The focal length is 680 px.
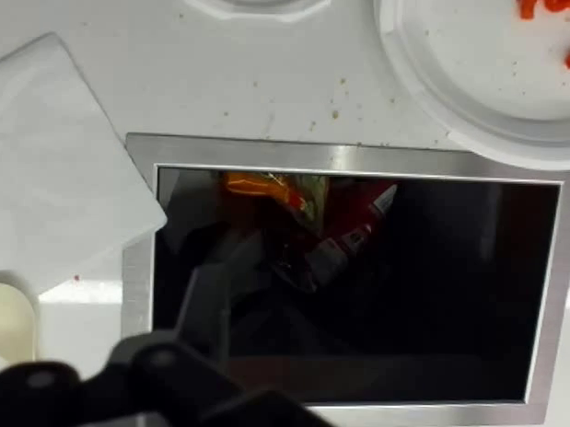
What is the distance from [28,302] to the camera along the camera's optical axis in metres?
0.388

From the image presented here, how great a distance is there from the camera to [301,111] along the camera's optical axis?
15.45 inches

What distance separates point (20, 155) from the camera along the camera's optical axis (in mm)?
373

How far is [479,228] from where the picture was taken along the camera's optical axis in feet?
1.417

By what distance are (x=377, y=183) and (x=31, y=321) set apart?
0.220 m

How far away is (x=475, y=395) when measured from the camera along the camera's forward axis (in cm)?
45.5

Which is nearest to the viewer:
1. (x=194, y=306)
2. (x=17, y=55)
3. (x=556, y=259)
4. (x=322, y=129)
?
(x=194, y=306)

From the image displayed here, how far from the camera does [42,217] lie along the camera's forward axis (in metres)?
0.383

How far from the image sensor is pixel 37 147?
0.374 m

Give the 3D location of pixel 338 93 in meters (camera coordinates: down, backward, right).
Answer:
(-0.070, -0.393, 0.031)

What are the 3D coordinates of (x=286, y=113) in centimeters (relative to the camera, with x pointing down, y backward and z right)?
(-5.8, -39.1, 0.1)

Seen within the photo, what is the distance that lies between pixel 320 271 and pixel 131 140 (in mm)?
141

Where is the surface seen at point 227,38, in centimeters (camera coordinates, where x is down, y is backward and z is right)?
(-9.8, -37.7, -3.2)

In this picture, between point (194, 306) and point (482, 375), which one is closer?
point (194, 306)

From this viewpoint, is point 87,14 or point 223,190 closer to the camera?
point 87,14

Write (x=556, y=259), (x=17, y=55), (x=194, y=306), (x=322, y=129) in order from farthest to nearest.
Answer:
(x=556, y=259) > (x=322, y=129) > (x=17, y=55) > (x=194, y=306)

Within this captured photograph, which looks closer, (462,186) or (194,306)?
(194,306)

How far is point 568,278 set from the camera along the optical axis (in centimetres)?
44.5

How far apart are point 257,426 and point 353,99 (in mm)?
323

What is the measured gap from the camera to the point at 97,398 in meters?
0.111

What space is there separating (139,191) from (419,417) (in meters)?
0.236

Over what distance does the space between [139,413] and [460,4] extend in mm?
344

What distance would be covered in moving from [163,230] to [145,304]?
0.047 meters
